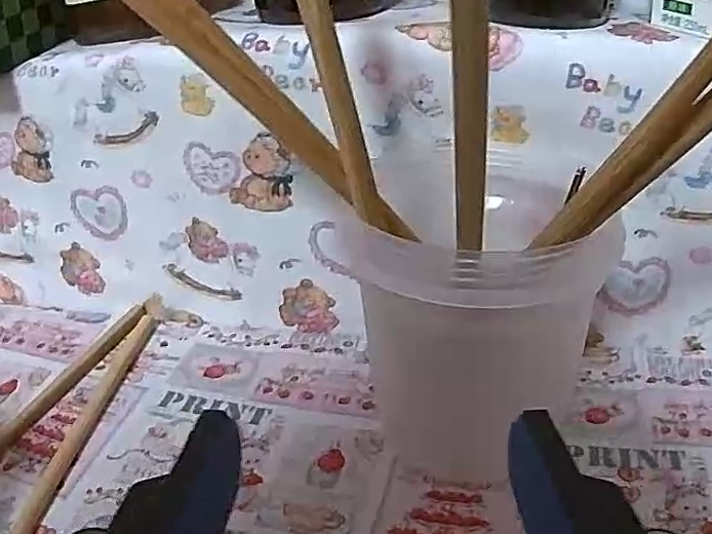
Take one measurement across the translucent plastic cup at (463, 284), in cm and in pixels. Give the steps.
Actual size ≈ 12.9 cm
Opposite edges: (402, 464), (507, 158)
Size in pixels = √((507 - 402)² + (464 - 158)²) = 324 px
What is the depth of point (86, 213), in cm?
30.4
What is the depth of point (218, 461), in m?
0.10
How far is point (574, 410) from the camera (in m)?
0.26
